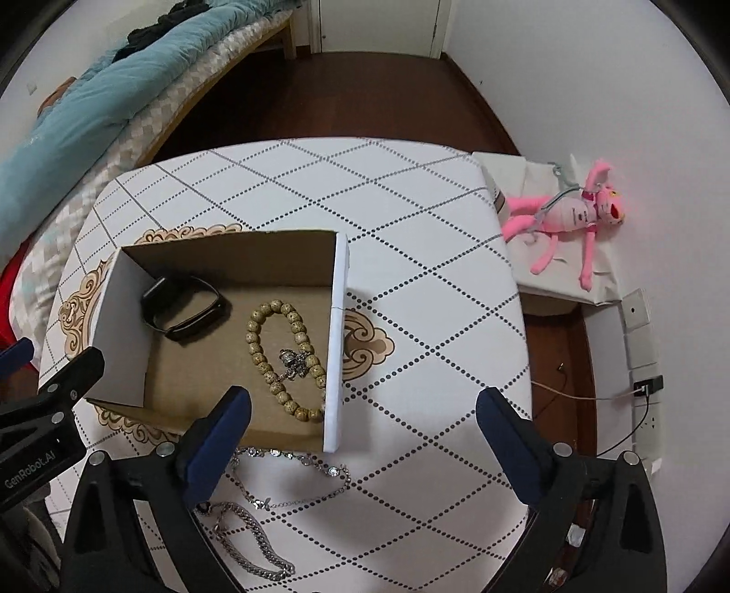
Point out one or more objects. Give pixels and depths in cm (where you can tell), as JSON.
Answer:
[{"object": "pink plush toy", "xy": [570, 215], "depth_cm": 50.1}, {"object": "tan bead bracelet", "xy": [282, 356]}, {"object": "black wristband", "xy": [182, 310], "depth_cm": 20.8}, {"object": "patterned table", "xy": [410, 205], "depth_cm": 25.5}]

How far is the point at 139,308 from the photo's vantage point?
180 mm

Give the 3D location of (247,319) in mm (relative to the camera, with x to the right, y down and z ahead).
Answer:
(-91, 8, 208)

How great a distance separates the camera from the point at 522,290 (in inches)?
20.60

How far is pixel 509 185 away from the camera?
1.998ft

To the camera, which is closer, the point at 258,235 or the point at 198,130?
the point at 258,235

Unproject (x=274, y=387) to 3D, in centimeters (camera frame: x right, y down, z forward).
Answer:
(-6.2, 5.4, 18.5)

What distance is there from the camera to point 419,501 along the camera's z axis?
16.6cm

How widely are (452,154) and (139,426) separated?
433 mm

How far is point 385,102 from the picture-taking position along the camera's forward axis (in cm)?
106.4

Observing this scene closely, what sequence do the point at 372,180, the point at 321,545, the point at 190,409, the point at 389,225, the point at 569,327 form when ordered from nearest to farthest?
1. the point at 321,545
2. the point at 190,409
3. the point at 389,225
4. the point at 372,180
5. the point at 569,327

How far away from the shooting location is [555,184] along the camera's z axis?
598mm

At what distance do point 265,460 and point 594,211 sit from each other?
0.751 metres

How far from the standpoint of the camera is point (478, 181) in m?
0.273

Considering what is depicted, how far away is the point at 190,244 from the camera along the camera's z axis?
0.160 metres

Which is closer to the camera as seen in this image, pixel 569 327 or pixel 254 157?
pixel 254 157

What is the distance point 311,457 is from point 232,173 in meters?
0.298

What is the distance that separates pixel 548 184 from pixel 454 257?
2.103 ft
